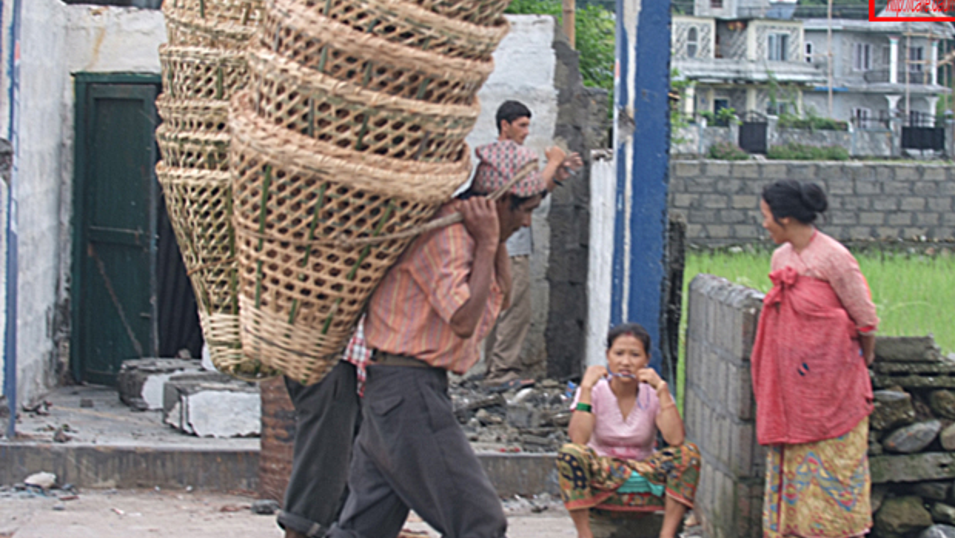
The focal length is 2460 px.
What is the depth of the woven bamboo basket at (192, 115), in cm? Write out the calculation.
Edge pixels: (157, 110), (228, 118)
True span ~ 23.6 cm
Span in pixels = sqrt((228 - 157)**2 + (118 - 110)**2) = 71 px
Distance from the camera = focal length * true span / span in pixels = 2460 * 23.6 / 71 = 817.7 cm
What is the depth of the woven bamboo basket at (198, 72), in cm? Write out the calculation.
Edge pixels: (161, 71), (247, 74)
True span ~ 28.4 cm
Span in pixels = sqrt((247 - 161)**2 + (74 - 71)**2) = 86 px
Distance from the camera = focal length * true span / span in pixels = 2460 * 28.4 / 86 = 812.4 cm
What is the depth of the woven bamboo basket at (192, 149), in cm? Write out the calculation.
Edge pixels: (156, 143), (228, 152)
True span ~ 23.4 cm
Span in pixels = sqrt((228 - 156)**2 + (152 - 143)**2) = 73 px
Distance from the camera = focal length * true span / span in pixels = 2460 * 23.4 / 73 = 788.5 cm
